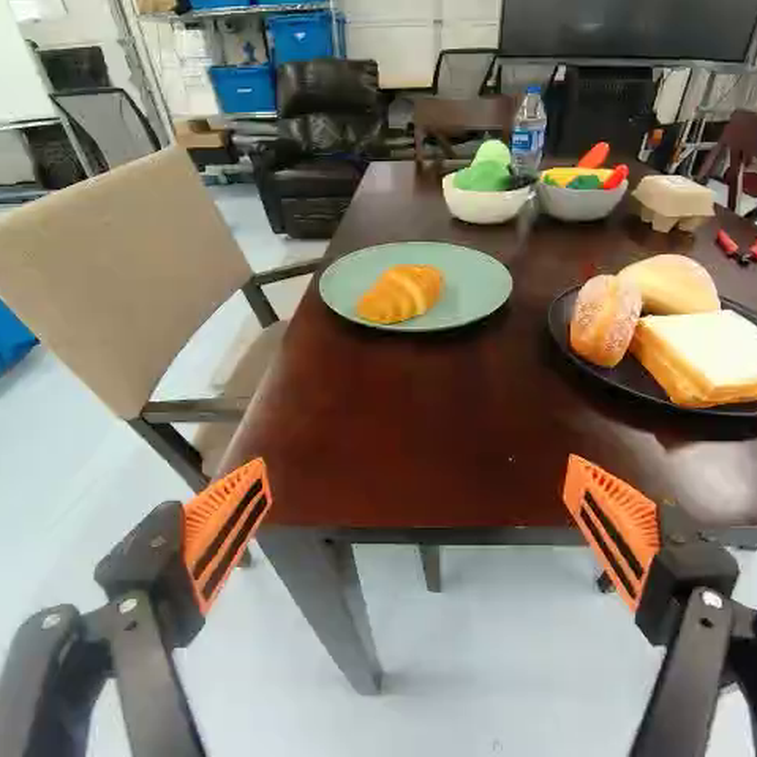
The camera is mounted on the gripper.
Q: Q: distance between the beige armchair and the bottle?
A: 764 mm.
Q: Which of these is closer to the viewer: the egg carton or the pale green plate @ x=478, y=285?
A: The pale green plate.
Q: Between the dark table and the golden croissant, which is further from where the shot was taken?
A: The golden croissant.
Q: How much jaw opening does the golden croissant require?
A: 73 mm.
